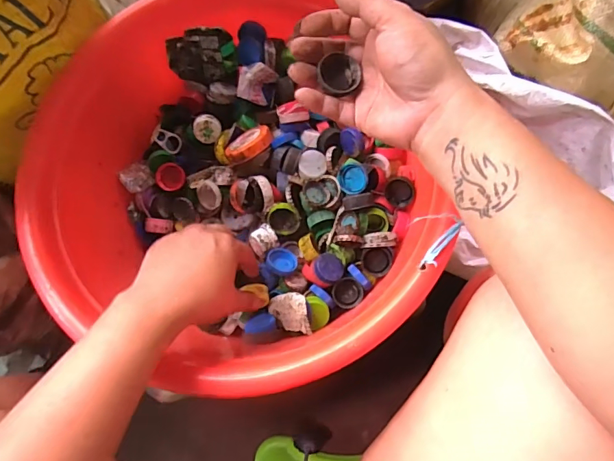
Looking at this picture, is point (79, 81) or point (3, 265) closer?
point (79, 81)

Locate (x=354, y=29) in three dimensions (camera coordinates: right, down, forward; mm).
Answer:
(34, -141, 312)

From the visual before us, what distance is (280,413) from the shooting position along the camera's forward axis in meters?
0.722

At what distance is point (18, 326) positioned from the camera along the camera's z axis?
0.531 m

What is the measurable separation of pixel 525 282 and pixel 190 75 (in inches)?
16.29

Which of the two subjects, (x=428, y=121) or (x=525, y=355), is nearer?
(x=428, y=121)

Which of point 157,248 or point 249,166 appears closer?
point 157,248

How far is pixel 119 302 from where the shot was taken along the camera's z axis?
32.0 cm

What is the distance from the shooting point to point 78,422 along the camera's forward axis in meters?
0.264

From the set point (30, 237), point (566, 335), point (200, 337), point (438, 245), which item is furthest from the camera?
point (200, 337)

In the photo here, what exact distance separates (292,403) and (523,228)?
58.3 cm

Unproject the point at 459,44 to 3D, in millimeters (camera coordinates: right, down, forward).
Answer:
(177, -216, 508)

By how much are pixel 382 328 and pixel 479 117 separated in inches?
6.55

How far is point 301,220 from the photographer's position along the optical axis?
18.27 inches

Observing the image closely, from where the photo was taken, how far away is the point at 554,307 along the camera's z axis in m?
0.230

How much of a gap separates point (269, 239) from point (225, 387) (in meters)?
0.167

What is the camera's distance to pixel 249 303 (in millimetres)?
407

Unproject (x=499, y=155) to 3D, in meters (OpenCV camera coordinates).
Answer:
(0.107, -0.042, 0.241)

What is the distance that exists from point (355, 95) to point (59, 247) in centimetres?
29.0

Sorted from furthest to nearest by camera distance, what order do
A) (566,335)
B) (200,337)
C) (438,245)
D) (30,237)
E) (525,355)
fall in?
(200,337) → (30,237) → (438,245) → (525,355) → (566,335)

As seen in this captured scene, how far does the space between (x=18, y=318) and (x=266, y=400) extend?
0.376 metres

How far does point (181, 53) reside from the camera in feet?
1.595

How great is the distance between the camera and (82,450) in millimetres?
263
